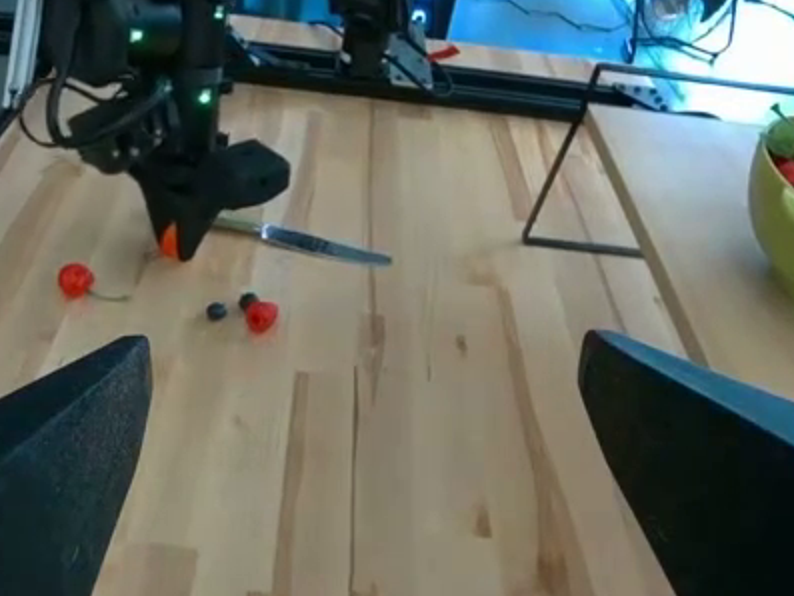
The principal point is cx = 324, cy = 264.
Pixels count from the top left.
Using a camera-centered coordinate system with x right, y down, z forward, where is the red berry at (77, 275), in inches?

(-7.3, 0.4, 19.5)

